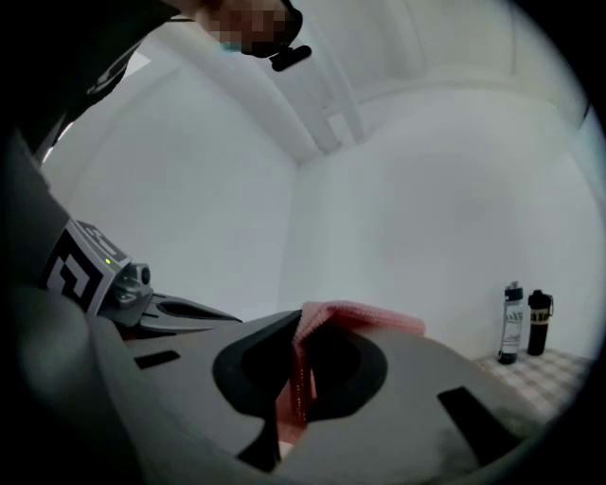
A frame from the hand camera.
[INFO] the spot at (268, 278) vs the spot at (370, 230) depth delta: 121 millimeters
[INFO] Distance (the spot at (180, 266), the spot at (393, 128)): 1344 millimeters
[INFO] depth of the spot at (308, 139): 822 millimeters
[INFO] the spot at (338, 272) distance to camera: 630 millimeters
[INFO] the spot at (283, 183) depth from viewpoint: 925 millimeters
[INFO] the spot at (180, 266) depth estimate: 401 millimeters
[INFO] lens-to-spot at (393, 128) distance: 710 millimeters
